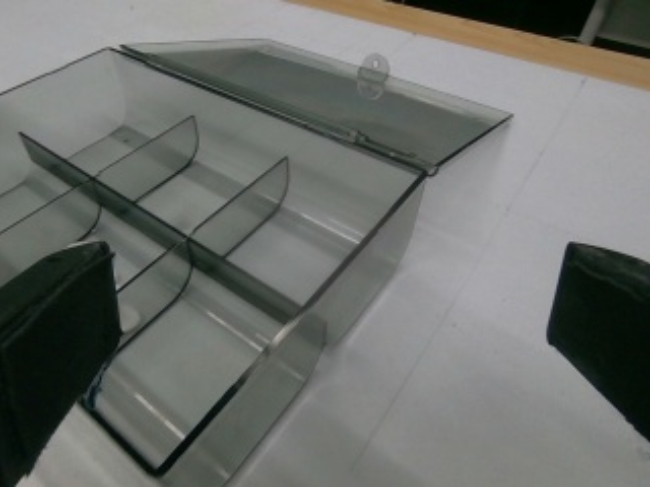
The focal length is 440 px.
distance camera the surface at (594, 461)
~0.14 metres
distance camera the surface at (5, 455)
~0.05 metres
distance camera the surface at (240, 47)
~0.31 metres
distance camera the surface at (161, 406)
~0.14 metres
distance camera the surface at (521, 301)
~0.17 metres
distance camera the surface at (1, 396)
~0.05 metres
